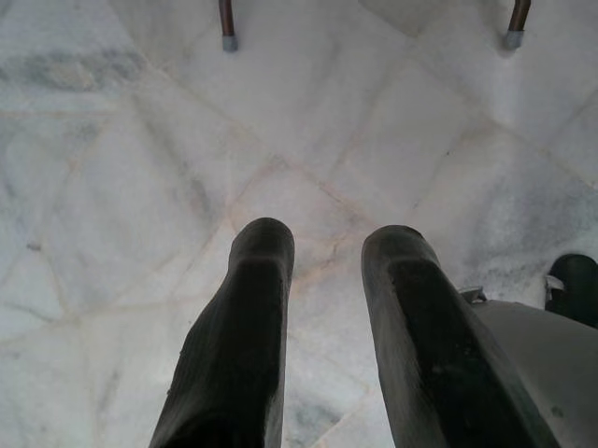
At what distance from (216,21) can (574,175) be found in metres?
0.647

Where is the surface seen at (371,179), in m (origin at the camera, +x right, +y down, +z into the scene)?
(0.122, -0.073, 0.627)

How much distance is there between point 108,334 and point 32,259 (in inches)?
8.68

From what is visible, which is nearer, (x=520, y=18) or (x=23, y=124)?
(x=520, y=18)

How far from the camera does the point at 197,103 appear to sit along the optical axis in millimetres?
680

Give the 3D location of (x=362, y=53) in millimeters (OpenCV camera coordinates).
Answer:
(108, -285, 631)

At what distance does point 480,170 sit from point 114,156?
648mm

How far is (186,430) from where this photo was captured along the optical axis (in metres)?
0.077

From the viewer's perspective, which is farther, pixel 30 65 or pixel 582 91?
pixel 30 65

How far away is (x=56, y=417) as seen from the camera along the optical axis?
743 millimetres

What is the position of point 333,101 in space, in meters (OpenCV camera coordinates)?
(0.060, -0.207, 0.638)

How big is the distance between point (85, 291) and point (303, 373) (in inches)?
17.49

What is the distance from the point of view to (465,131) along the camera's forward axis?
602 millimetres

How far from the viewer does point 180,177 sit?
2.255ft

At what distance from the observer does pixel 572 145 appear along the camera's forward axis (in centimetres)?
57.6

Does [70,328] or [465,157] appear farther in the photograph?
[70,328]

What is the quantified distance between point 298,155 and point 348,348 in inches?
13.30

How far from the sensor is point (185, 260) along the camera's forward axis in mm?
688

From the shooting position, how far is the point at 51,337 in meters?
0.743

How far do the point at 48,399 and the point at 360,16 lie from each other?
925mm

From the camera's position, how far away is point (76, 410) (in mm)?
735
